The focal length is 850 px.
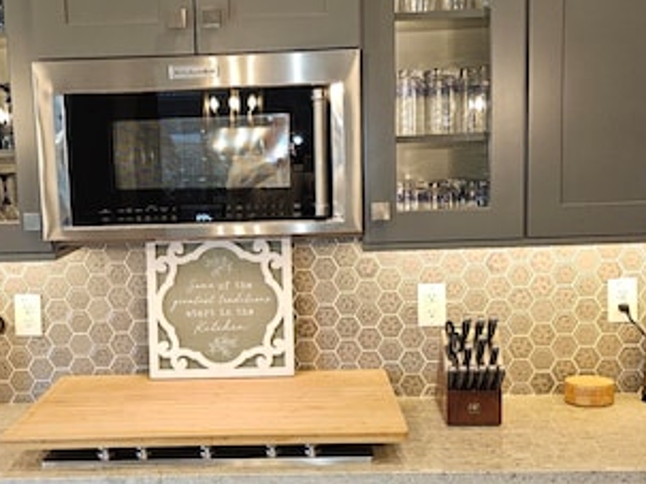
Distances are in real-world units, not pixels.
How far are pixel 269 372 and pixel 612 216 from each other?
0.96 metres

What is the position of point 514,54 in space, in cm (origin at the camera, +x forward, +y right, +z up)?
(205, 44, 43)

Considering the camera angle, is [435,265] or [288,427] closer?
[288,427]

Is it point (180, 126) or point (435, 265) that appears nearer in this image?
point (180, 126)

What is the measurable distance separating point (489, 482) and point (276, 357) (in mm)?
738

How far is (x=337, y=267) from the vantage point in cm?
239

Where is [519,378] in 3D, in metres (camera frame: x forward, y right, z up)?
(2.42, 0.54, -0.38)

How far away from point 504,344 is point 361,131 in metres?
0.78

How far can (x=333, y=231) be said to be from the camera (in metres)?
2.03

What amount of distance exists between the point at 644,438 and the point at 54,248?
1.48m

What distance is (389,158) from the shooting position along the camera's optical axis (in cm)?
206

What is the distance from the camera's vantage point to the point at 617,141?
2.07 metres

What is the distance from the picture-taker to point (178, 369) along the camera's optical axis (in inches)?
91.4

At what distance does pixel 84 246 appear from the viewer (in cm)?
223

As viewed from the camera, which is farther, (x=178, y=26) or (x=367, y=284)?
(x=367, y=284)

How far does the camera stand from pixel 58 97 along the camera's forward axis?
195 cm

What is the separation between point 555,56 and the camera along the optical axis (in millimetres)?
2046

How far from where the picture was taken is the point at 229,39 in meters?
1.97

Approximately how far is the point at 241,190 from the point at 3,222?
61 cm

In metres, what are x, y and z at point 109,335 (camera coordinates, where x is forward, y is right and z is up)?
(2.38, -0.61, -0.27)

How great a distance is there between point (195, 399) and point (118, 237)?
17.9 inches
